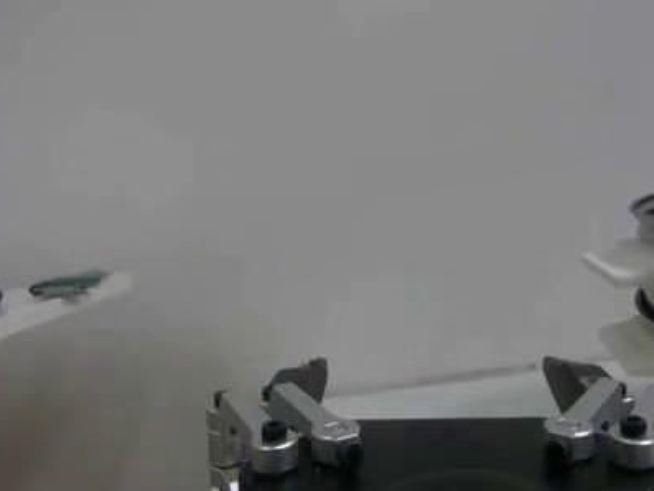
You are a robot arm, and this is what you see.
> Quick sanity check: point (91, 292) more than 24 cm out from the camera?
Yes.
> What's the camera depth reading for point (193, 463)? Use cm. A rough figure will do. Reply in plain English.
Maybe 79 cm.
> camera to point (458, 313) longer than camera to point (129, 455)?
No.
> Where along the depth axis is point (142, 165), counting from the camera? Use cm. A rough figure will do. Reply in plain English.
Its depth is about 70 cm.
> How far apart, point to point, are point (142, 165) and point (91, 292)? Use cm. A rough figure will do. Reply in plain English.
About 21 cm apart.
